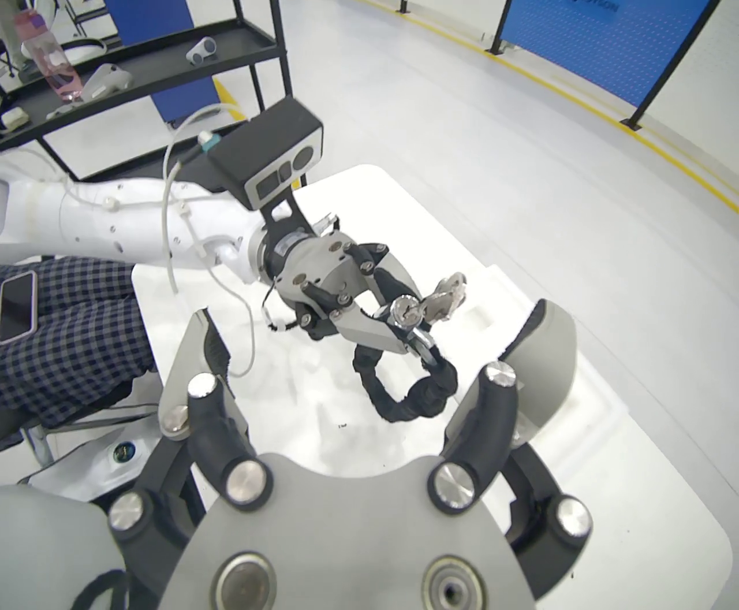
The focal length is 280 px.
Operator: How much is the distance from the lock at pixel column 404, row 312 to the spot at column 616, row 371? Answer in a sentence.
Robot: The real-world distance between the lock at pixel column 404, row 312 and the spot at column 616, row 371 is approximately 1.402 metres.
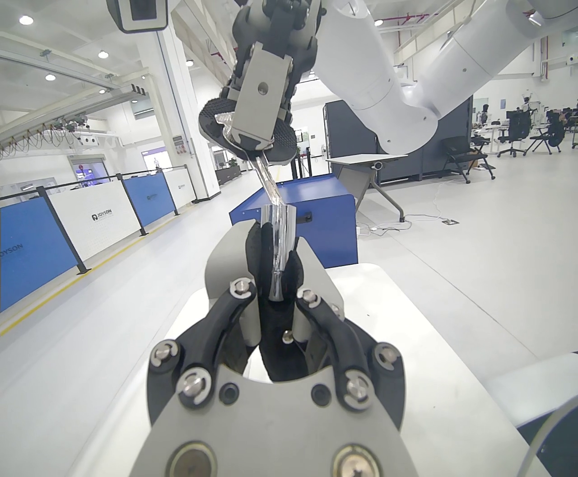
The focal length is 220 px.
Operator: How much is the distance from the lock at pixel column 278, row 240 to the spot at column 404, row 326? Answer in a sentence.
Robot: The real-world distance between the lock at pixel column 278, row 240 and the spot at column 404, row 326 is approximately 0.440 metres.
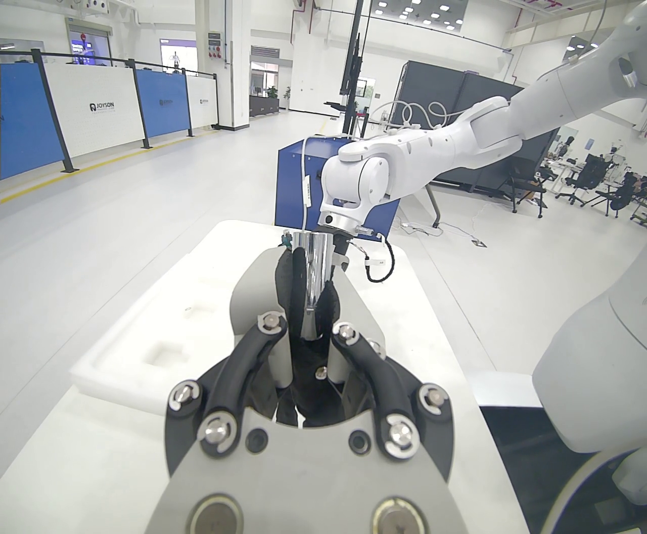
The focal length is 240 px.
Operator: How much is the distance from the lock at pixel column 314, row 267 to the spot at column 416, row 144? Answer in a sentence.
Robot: The real-world distance between the lock at pixel column 314, row 267 and the spot at column 416, row 144 is approximately 0.388 metres.
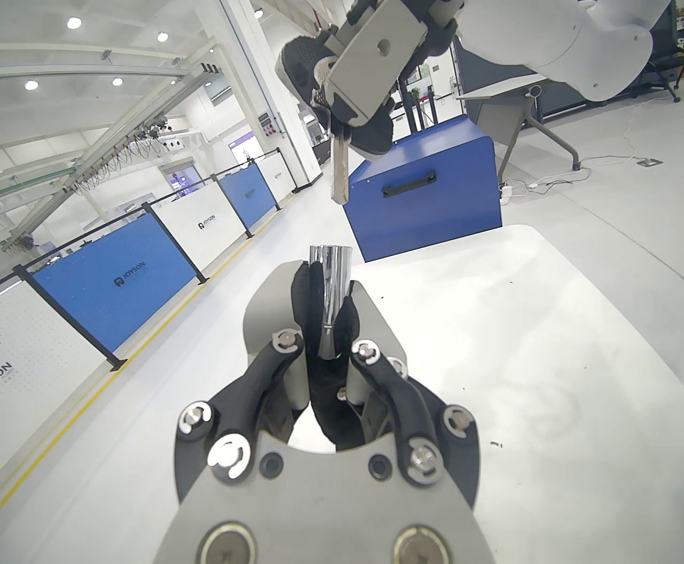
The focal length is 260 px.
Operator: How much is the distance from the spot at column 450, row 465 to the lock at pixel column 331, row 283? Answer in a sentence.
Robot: The real-world distance between the spot at column 450, row 465 and the lock at pixel column 331, row 283 is approximately 0.072 metres.
